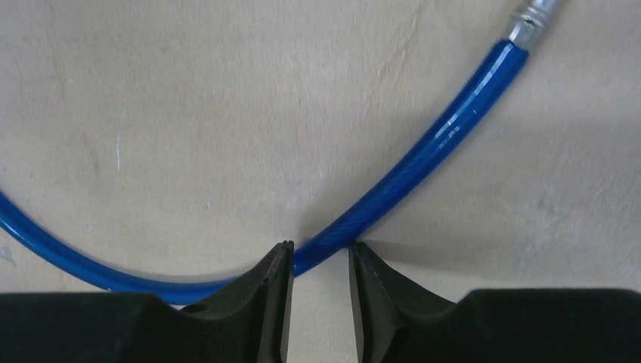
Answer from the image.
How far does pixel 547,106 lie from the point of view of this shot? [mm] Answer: Estimated at 113 mm.
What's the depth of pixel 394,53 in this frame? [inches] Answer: It's about 4.7 in away.
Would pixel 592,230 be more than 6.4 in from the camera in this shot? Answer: No.
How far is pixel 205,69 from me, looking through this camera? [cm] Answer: I'd say 14.3 cm.
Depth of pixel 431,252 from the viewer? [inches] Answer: 5.7 in.
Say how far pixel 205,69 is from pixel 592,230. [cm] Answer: Approximately 16.9 cm.
